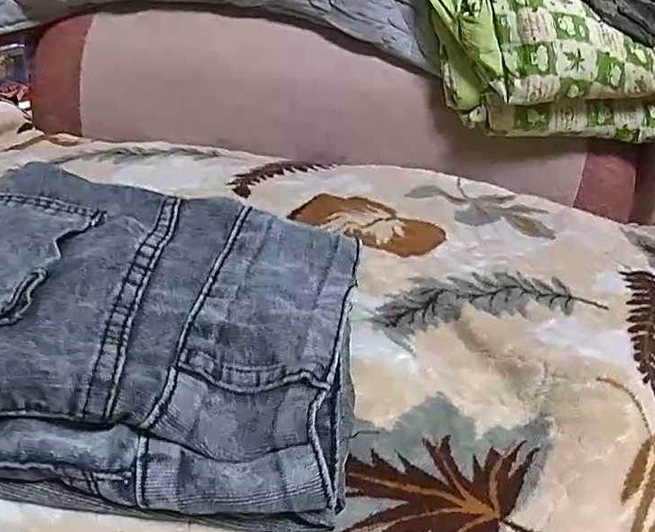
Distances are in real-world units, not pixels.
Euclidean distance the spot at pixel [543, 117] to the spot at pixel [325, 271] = 16.5 in
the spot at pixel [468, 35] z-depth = 21.5 in
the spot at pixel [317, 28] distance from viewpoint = 24.5 in
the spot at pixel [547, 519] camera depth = 8.3 in
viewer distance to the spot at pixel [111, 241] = 10.0 in
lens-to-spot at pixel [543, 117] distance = 22.7 in
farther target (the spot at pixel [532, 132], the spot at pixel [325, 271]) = The spot at pixel [532, 132]
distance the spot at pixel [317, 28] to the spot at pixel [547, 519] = 22.5 in
